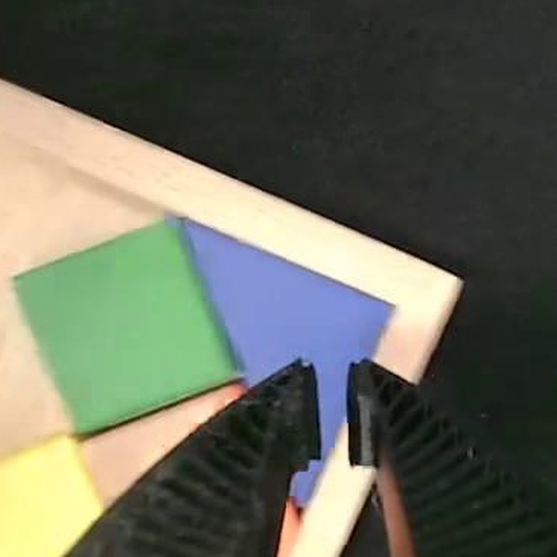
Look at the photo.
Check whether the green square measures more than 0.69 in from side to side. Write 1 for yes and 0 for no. 1
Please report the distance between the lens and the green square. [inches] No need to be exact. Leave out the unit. 6
